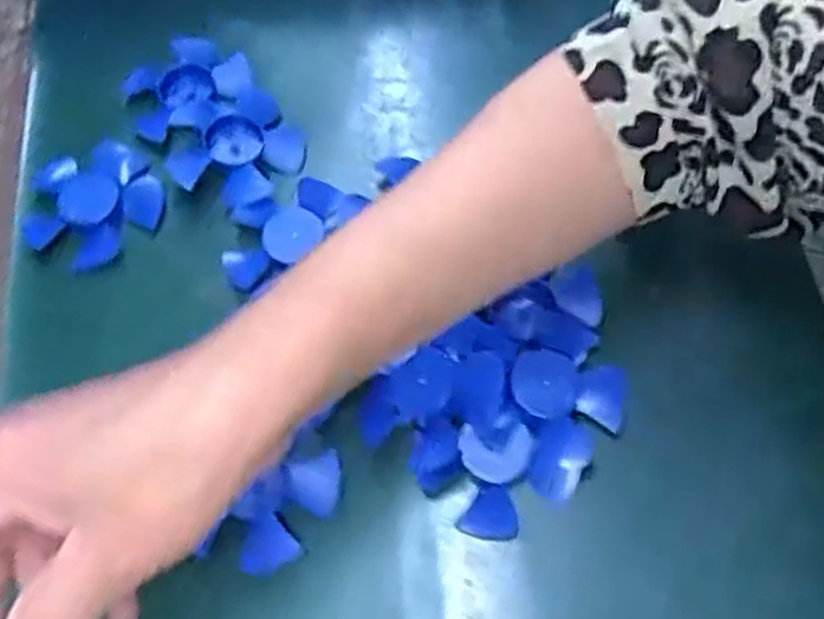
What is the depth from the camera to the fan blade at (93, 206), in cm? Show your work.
Edge pixels: (25, 215), (164, 215)
Physical size across the line of sight ≈ 7.3 cm
Size in the image = 164 - 25 = 139 px
Focal length ≈ 890 px
Depth = focal length × physical size / size in the image = 890 × 7.3 / 139 = 46.7 cm
